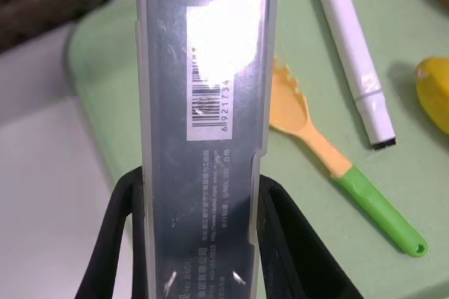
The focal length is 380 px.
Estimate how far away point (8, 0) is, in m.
0.173
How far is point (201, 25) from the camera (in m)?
0.118
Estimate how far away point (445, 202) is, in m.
0.256
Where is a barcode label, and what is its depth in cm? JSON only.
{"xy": [209, 91], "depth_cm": 12.5}
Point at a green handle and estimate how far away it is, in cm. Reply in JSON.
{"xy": [353, 181], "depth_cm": 24.7}
